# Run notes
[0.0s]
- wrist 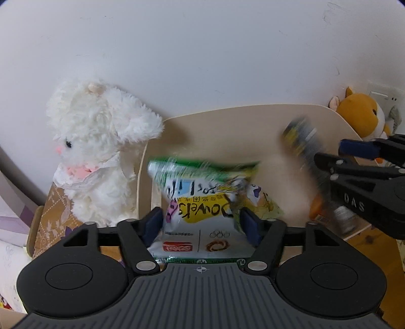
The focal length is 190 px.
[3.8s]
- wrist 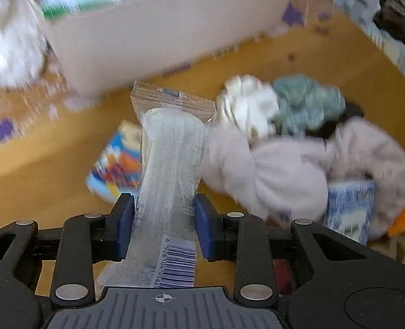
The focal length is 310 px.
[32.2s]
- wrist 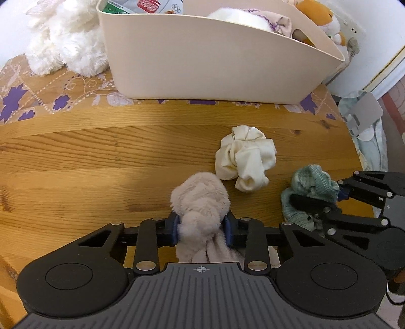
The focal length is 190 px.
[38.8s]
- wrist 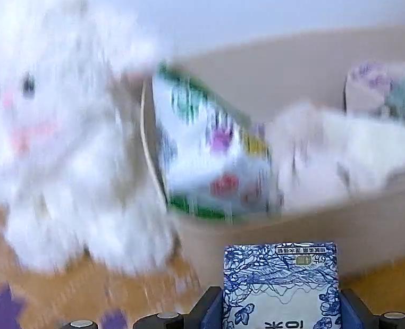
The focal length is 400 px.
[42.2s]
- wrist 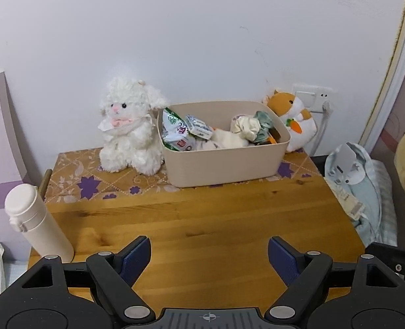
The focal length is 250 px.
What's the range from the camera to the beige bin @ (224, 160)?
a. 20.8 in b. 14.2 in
a
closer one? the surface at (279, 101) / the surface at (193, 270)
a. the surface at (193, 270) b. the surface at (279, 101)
a
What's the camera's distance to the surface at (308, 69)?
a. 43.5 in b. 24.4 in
b
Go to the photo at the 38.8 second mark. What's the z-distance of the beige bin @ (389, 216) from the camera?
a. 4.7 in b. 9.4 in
b
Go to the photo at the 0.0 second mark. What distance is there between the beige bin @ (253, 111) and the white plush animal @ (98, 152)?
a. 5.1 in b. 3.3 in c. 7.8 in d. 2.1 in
c
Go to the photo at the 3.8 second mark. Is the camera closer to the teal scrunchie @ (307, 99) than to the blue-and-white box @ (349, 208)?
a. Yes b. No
b
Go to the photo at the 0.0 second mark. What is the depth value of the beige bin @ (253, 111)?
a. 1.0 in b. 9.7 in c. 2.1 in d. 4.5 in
b
